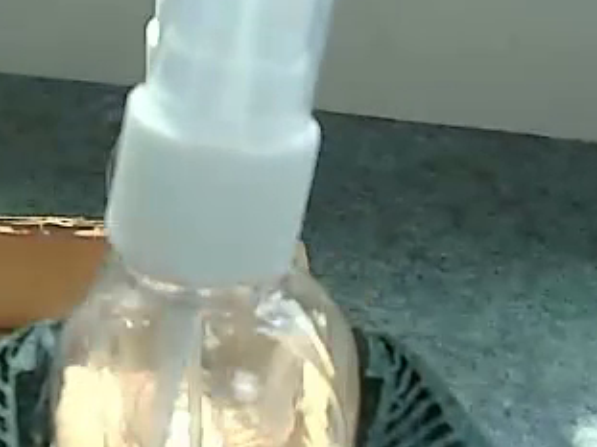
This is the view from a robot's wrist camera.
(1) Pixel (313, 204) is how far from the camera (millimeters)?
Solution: 330 mm
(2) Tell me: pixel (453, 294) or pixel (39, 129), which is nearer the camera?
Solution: pixel (453, 294)
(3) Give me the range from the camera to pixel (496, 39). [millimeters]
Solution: 360 mm
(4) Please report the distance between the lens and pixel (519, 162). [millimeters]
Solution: 369 mm
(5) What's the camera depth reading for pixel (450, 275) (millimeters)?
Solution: 307 mm
